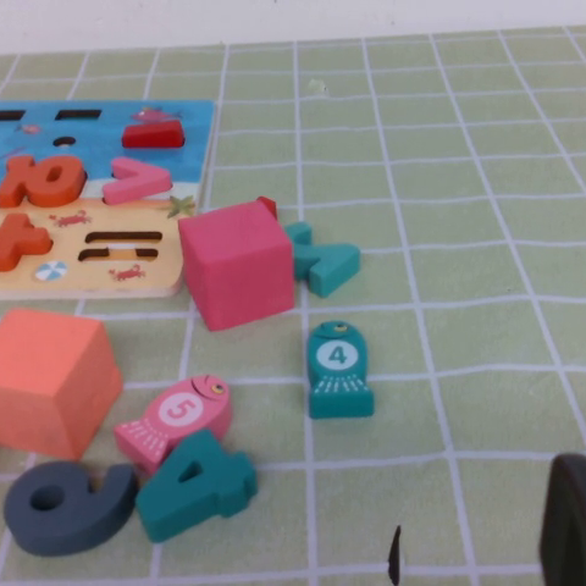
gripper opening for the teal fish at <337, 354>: 22mm
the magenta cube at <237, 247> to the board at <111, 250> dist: 83mm
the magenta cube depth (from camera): 290mm
